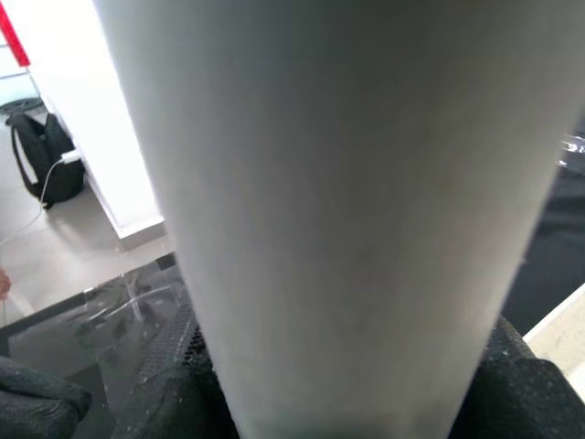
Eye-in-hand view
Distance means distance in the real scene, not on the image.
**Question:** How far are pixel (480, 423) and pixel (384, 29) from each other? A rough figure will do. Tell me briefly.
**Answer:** Looks like 6 centimeters.

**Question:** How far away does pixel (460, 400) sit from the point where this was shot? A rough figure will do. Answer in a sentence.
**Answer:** It's about 6 centimeters away.

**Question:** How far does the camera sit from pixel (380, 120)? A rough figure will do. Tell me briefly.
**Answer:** About 4 centimeters from the camera.

